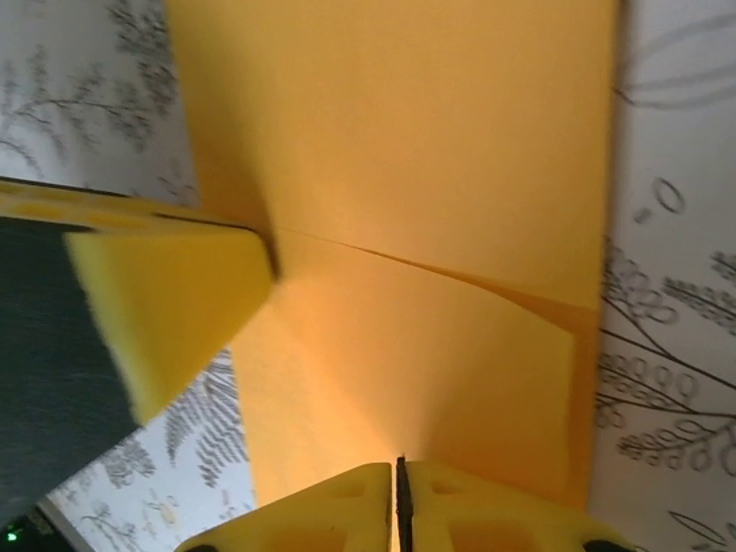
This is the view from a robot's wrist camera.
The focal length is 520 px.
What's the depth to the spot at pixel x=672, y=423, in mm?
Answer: 71 mm.
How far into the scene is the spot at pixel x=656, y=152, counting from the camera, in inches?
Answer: 2.5 in.
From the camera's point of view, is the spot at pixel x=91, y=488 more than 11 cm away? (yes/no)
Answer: Yes.
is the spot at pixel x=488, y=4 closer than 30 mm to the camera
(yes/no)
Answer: No.
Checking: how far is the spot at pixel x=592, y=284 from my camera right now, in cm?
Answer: 7.2 cm.
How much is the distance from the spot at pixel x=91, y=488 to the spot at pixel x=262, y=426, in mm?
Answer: 183 mm.
